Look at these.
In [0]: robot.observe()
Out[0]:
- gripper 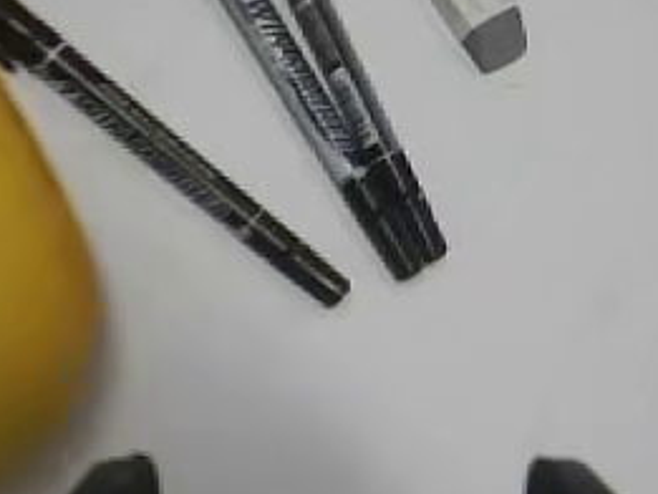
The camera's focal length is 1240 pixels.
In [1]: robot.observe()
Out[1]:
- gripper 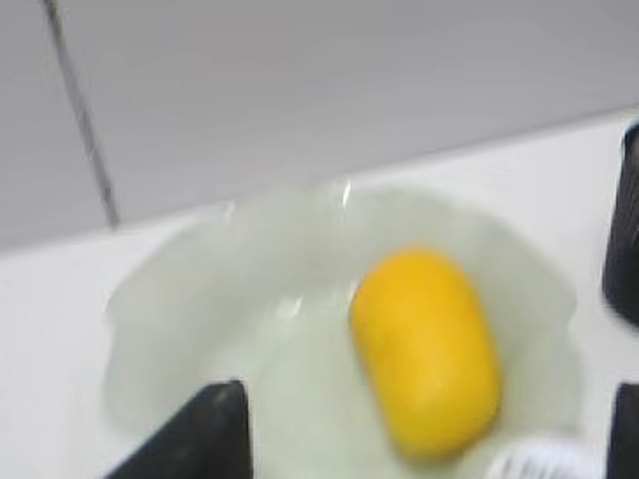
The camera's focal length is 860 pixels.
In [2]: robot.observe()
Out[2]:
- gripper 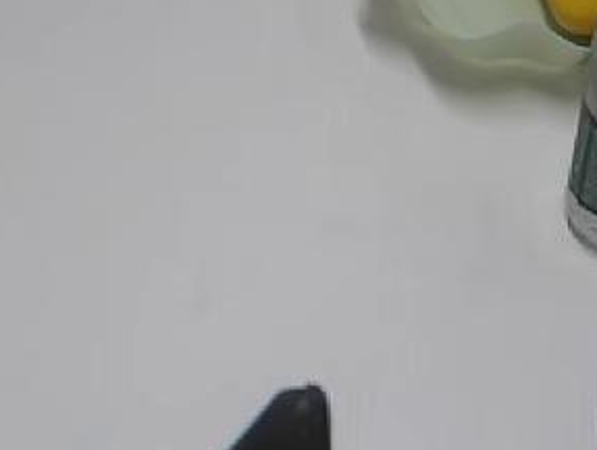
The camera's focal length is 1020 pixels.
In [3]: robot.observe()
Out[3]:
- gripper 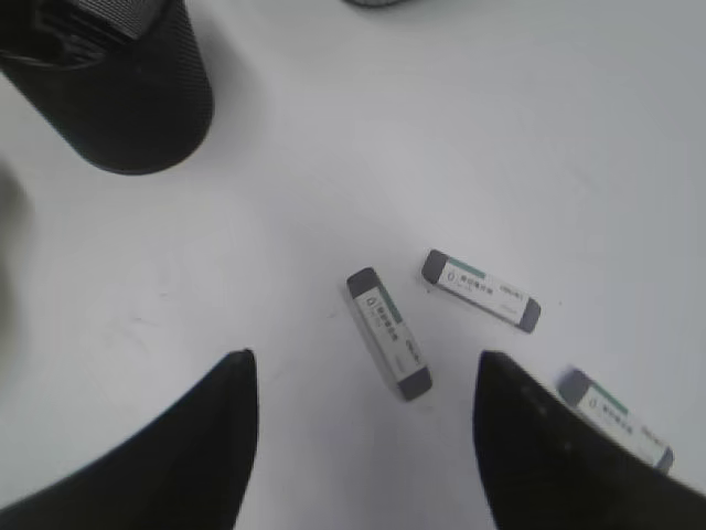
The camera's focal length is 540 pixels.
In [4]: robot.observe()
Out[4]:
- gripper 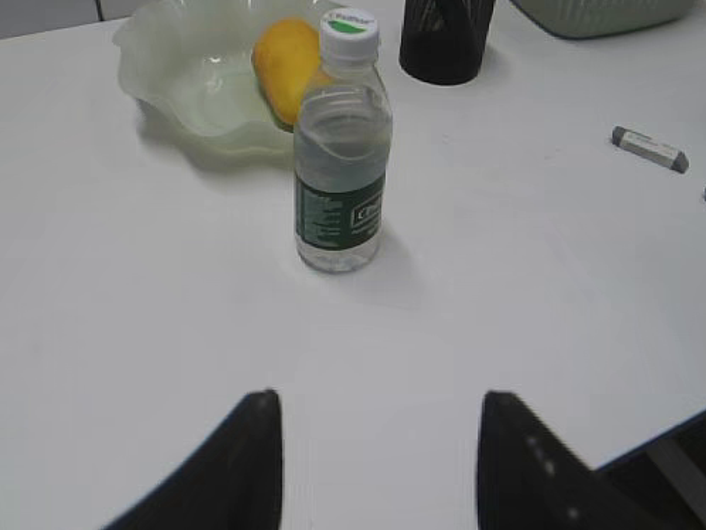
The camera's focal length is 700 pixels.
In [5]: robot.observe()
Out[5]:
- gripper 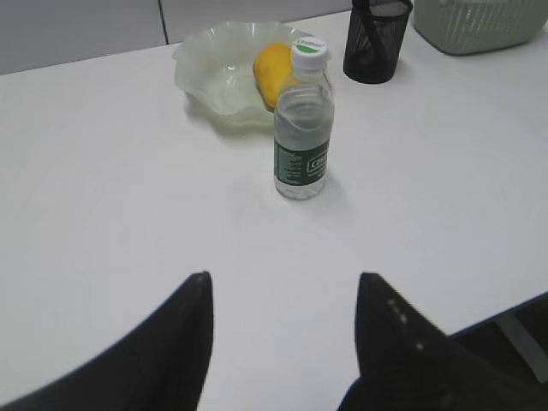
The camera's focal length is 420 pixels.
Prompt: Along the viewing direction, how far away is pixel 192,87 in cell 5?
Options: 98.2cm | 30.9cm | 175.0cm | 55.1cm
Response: 55.1cm

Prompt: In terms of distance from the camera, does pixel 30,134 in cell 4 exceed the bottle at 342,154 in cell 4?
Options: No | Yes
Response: Yes

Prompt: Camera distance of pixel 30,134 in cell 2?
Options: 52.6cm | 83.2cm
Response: 52.6cm

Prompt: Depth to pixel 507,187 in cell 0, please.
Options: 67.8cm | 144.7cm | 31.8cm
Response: 31.8cm

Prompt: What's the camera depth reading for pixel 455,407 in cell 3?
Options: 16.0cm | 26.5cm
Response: 26.5cm

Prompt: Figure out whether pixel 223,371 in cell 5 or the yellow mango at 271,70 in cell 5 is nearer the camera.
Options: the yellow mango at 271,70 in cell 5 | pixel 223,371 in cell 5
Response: pixel 223,371 in cell 5

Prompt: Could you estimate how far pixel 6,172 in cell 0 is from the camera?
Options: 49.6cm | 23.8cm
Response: 23.8cm

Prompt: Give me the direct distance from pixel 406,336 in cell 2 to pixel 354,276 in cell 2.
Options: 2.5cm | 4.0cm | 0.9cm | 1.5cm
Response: 4.0cm

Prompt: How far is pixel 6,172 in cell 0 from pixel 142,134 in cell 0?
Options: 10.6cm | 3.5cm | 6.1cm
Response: 6.1cm

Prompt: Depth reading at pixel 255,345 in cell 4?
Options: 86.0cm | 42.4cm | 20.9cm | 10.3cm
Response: 42.4cm

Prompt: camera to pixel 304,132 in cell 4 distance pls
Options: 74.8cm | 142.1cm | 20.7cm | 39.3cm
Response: 39.3cm

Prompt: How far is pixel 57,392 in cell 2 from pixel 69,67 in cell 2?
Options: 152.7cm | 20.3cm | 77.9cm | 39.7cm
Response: 20.3cm

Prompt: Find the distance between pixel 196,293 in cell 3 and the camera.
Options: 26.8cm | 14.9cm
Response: 26.8cm

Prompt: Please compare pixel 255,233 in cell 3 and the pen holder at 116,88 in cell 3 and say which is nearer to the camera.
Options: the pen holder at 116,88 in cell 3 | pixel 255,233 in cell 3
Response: the pen holder at 116,88 in cell 3

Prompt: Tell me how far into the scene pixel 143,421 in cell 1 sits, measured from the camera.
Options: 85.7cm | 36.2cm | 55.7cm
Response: 36.2cm

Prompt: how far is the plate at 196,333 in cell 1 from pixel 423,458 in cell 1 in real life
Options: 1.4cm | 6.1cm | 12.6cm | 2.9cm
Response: 12.6cm

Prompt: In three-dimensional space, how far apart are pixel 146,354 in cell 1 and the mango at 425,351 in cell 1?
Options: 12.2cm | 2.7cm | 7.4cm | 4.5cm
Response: 12.2cm

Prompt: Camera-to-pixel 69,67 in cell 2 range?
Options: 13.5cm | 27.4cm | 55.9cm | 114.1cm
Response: 55.9cm

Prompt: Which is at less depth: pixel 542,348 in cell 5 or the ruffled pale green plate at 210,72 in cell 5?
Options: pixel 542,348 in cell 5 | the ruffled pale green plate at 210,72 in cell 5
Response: the ruffled pale green plate at 210,72 in cell 5

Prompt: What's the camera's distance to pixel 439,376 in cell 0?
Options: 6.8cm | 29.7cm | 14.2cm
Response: 29.7cm

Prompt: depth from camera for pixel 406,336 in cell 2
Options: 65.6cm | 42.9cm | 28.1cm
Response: 42.9cm

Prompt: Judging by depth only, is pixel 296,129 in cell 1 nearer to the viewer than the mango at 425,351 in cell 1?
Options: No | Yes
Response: No

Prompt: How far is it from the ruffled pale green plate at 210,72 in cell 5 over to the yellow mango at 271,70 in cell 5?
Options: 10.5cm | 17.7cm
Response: 10.5cm

